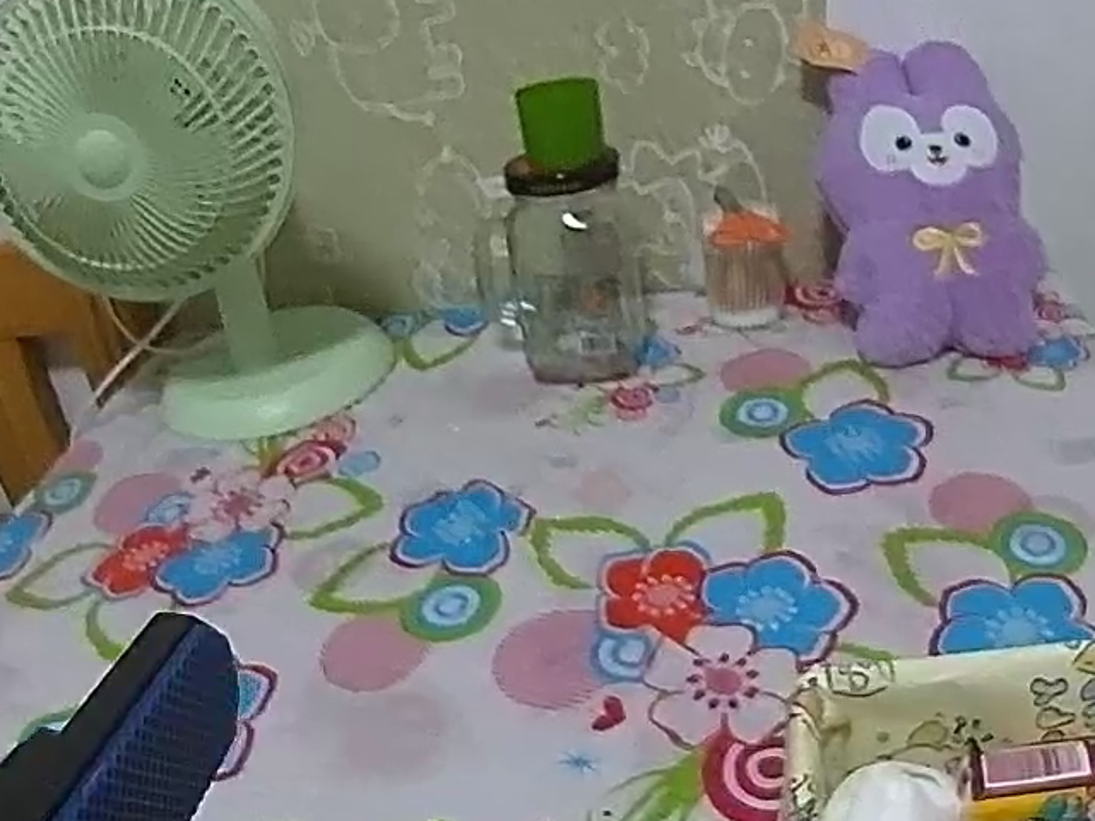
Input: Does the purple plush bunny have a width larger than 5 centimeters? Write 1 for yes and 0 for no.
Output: 1
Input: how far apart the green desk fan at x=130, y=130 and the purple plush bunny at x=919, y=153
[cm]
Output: 47.2 centimeters
